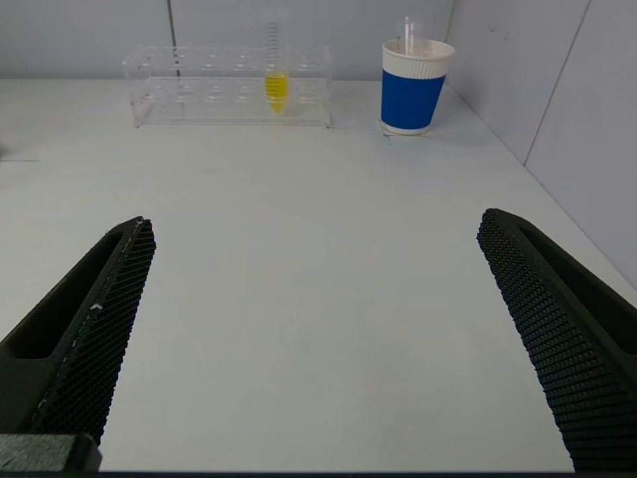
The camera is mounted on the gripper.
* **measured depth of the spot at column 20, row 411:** 6.2 cm.
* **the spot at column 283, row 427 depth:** 22.2 cm.
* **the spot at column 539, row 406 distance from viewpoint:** 24.4 cm.
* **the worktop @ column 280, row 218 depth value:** 37.0 cm.
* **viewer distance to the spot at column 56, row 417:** 6.7 cm.
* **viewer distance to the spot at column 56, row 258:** 31.2 cm.
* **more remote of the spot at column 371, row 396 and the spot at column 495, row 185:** The spot at column 495, row 185.
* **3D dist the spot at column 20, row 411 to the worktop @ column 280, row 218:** 31.1 cm.
